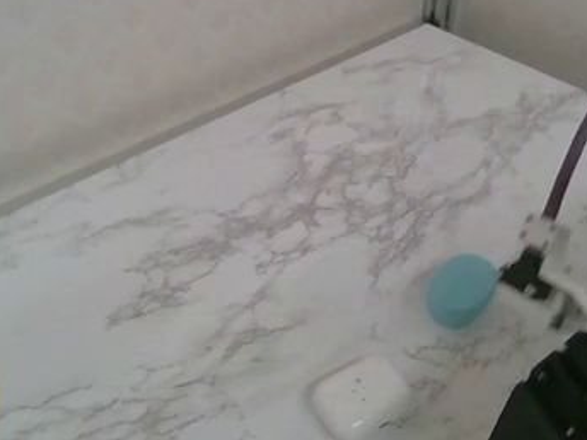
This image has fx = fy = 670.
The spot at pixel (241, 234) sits 56 cm from the camera.
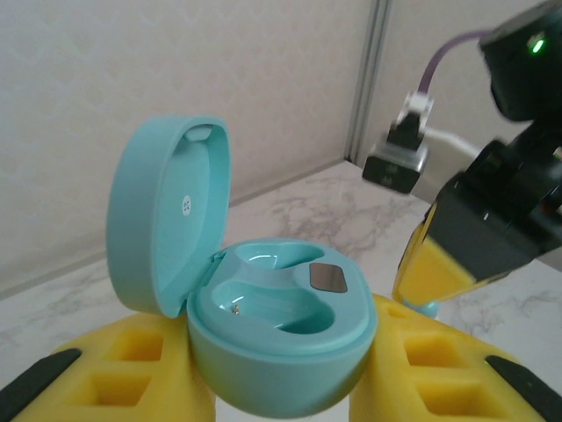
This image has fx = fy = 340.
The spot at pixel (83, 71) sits 46 cm from the camera.
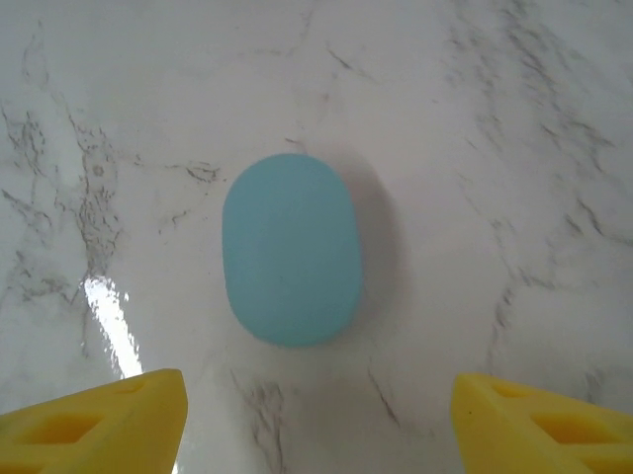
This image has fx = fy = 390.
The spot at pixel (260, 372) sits 13 cm from the camera.
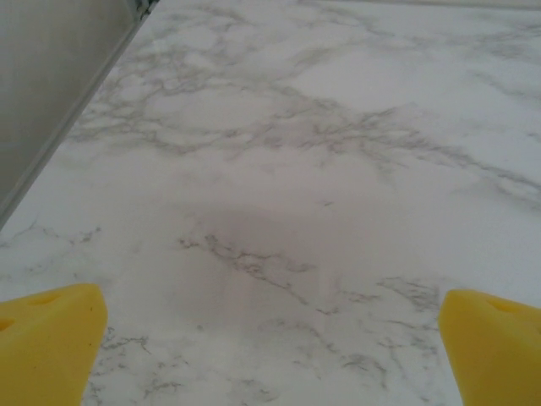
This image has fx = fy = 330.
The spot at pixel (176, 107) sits 31 cm from the camera.
